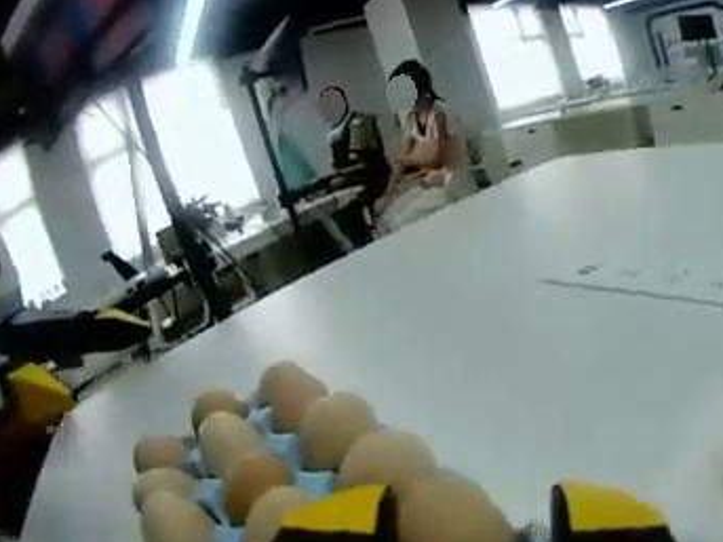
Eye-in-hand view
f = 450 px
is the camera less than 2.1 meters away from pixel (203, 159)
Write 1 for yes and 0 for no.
0

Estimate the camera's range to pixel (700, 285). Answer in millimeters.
About 246 millimeters

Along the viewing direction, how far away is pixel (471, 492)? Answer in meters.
About 0.128 meters

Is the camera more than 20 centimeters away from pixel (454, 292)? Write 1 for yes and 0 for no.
1

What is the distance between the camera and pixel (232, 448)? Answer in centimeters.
About 21.7 centimeters

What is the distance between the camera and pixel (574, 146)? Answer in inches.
About 108.7 inches

